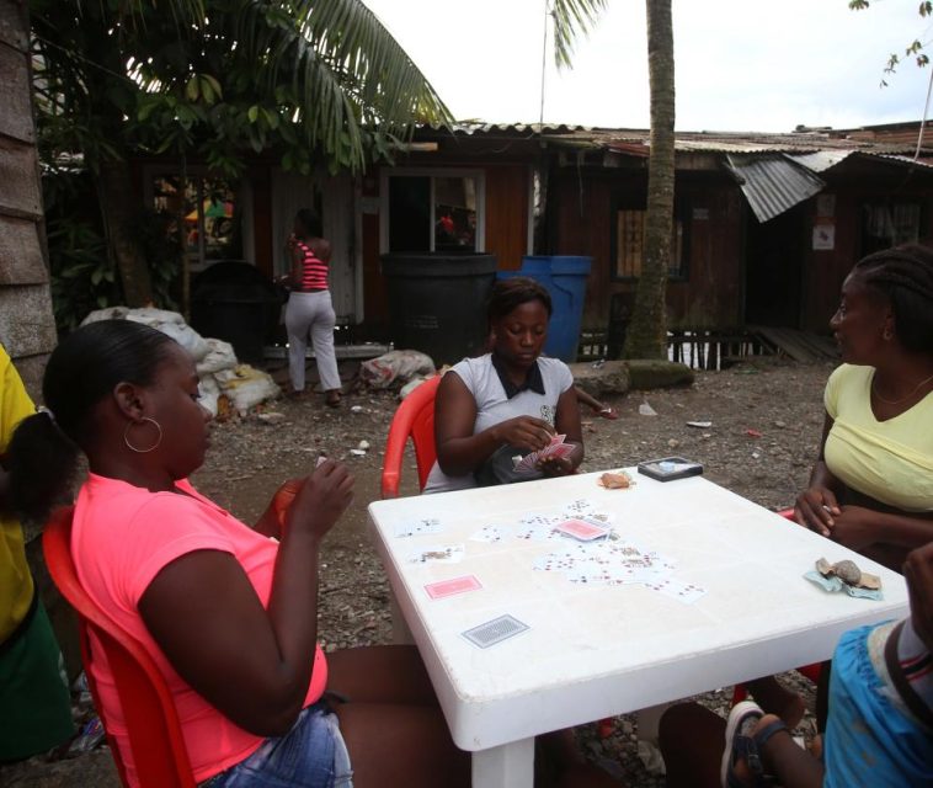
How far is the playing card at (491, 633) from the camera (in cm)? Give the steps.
Opposite edges: (470, 642), (522, 622)
Real size: about 10.5 cm
Apparent size = sqrt((522 - 470)^2 + (642 - 622)^2) = 56 px
Focal length: about 740 px
Depth = focal length * real size / apparent size = 740 * 10.5 / 56 = 138.8 cm
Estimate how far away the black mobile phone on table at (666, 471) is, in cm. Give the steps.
Opposite edges: (639, 473), (701, 464)
Real size: about 20.0 cm
Apparent size = sqrt((701 - 639)^2 + (473 - 464)^2) = 63 px
Depth = focal length * real size / apparent size = 740 * 20.0 / 63 = 234.9 cm
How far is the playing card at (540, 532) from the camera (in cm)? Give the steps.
Opposite edges: (517, 532), (559, 533)
Real size: about 10.6 cm
Apparent size = sqrt((559 - 517)^2 + (533 - 532)^2) = 42 px
Depth = focal length * real size / apparent size = 740 * 10.6 / 42 = 186.8 cm
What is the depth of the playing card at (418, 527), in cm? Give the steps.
Opposite edges: (395, 530), (442, 522)
Real size: about 12.3 cm
Apparent size = sqrt((442 - 395)^2 + (530 - 522)^2) = 48 px
Depth = focal length * real size / apparent size = 740 * 12.3 / 48 = 189.6 cm
